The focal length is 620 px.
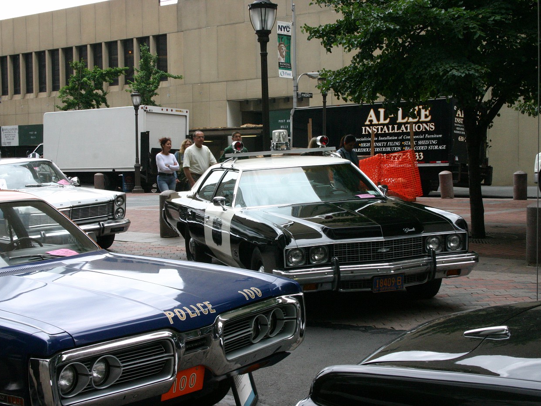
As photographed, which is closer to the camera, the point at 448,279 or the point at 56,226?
the point at 56,226

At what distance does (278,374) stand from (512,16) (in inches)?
288

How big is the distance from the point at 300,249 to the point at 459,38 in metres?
5.15

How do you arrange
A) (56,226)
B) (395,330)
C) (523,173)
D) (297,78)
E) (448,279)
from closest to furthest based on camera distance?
(56,226)
(395,330)
(448,279)
(523,173)
(297,78)

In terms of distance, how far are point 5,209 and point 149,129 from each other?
23061 millimetres

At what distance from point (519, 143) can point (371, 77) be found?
70.4 feet

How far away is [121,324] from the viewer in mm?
2666

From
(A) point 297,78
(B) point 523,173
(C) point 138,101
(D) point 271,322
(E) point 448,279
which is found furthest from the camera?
(A) point 297,78

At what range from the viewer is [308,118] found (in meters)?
23.5

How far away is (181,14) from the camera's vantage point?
129 feet

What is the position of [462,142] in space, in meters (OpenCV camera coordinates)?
(6.53, -2.04, 20.99)

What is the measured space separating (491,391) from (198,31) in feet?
128

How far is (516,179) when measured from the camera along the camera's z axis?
1873cm

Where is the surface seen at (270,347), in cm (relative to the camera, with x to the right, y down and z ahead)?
(0, 77, 332)

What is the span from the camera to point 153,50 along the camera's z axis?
4063 cm

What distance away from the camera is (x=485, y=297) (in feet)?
22.5

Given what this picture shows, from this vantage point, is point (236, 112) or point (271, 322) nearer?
point (271, 322)

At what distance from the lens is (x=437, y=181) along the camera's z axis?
836 inches

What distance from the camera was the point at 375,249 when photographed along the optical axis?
19.3 feet

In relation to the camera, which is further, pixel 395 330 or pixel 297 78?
pixel 297 78

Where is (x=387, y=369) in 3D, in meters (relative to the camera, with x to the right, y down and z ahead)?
(0.40, 0.58, 2.13)

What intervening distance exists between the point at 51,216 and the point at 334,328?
9.35ft

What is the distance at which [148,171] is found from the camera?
89.6 ft
